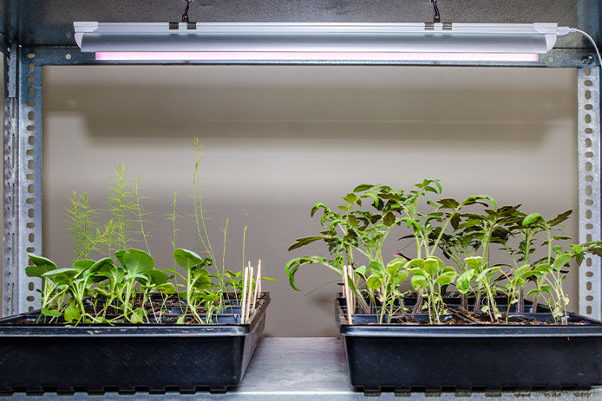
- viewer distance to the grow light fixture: 68.0 cm
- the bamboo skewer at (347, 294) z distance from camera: 65.2 cm
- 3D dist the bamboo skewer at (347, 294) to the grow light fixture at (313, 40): 31.6 cm
